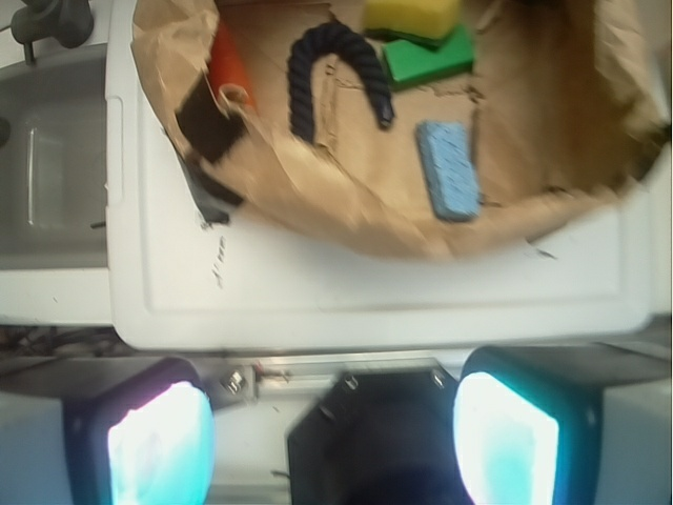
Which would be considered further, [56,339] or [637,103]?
[56,339]

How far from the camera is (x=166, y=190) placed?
0.260m

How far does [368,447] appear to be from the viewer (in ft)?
0.631

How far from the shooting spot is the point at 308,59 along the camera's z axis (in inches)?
9.29

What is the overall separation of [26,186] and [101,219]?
80 mm

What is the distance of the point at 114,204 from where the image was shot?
262 mm

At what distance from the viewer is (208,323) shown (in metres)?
0.260

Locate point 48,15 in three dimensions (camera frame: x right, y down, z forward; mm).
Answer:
(-214, -191, 240)

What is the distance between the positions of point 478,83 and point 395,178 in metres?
0.091

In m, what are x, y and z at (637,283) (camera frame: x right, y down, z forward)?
(0.244, 0.020, 0.244)

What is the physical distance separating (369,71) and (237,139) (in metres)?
0.147

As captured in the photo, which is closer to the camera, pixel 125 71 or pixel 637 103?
pixel 637 103

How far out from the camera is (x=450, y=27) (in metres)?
0.219

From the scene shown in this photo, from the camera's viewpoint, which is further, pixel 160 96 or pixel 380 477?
pixel 380 477

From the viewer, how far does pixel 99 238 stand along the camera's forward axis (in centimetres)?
27.1

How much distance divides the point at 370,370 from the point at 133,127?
255 millimetres

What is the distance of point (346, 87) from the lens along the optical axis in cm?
24.8

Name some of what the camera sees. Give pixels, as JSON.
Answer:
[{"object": "blue rope", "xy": [303, 79]}]
